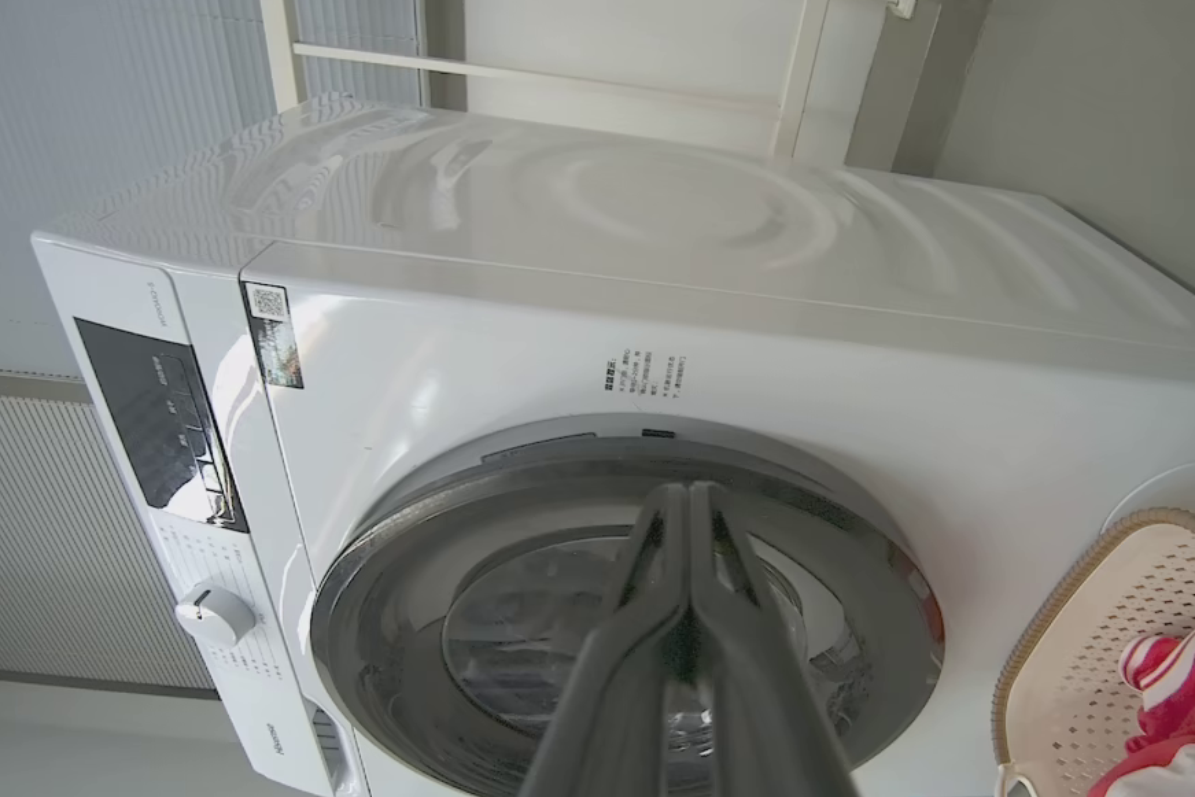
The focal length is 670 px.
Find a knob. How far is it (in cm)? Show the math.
Location: (214, 616)
Edge pixels: (190, 591), (239, 639)
Span in the image = sqrt((239 - 190)^2 + (639 - 591)^2) = 69 px
True span: about 5.5 cm
Depth = focal length * true span / span in the image = 670 * 5.5 / 69 = 53.4 cm
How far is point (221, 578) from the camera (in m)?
0.53
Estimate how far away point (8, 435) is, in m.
1.45
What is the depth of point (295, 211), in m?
0.47
